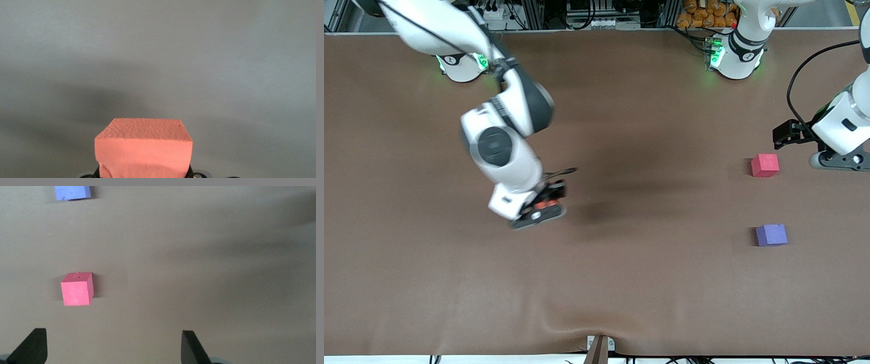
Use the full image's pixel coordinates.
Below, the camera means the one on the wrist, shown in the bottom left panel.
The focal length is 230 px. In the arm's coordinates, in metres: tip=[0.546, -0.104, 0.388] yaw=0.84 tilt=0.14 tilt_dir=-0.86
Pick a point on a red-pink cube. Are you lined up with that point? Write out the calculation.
Red-pink cube: at (77, 289)
Spot straight below the gripper: (127, 244)
Offset right in the image ≈ -0.113 m
Offset up in the image ≈ -0.091 m
Image right, in the arm's axes = (cos(yaw), sin(yaw)) = (cos(0.84), sin(0.84)) = (0.667, 0.745)
Image up, in the arm's axes = (-sin(yaw), cos(yaw)) = (-0.745, 0.667)
Move = offset right × image right + offset up × image up = -0.113 × (0.667, 0.745) + (-0.091) × (-0.745, 0.667) = (-0.008, -0.145) m
New position = tip + move = (0.546, -0.104) + (-0.008, -0.145) = (0.538, -0.249) m
Distance to move = √((-0.008)² + (-0.145)²) = 0.145 m
Lined up (within 0.02 m)? 0.145 ≥ 0.02, so no
